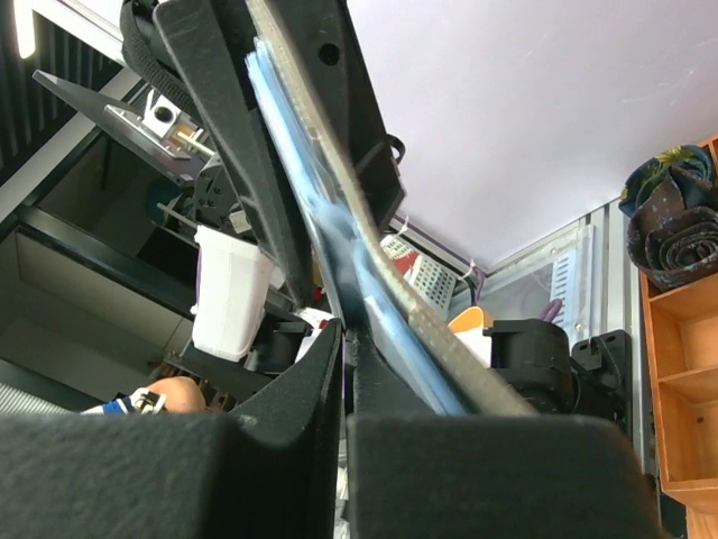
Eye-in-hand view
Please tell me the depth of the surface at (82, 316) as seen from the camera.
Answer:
4382 millimeters.
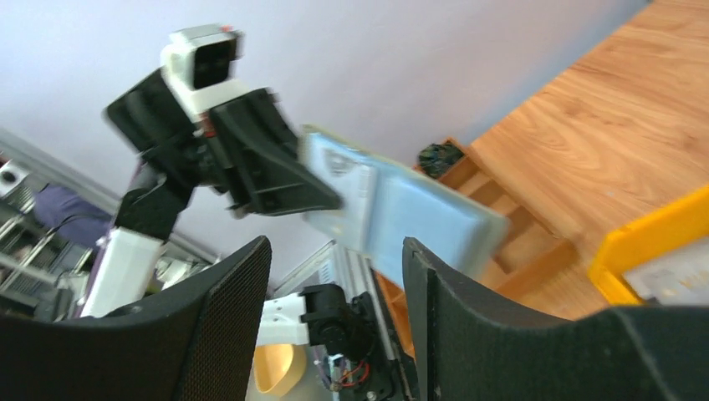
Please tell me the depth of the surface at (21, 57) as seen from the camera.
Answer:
568 millimeters.
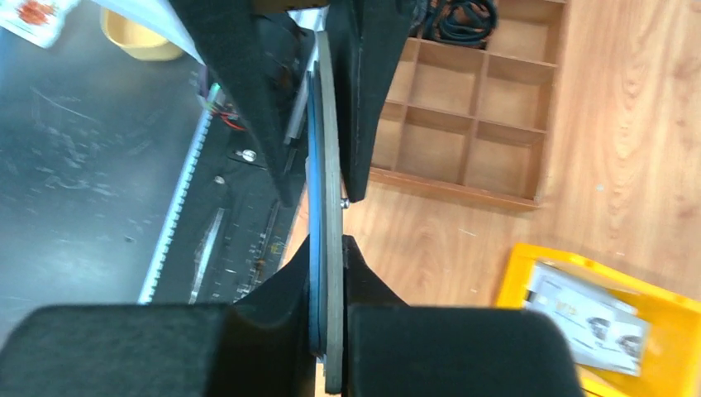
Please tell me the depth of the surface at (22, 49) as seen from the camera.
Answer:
505 millimeters.
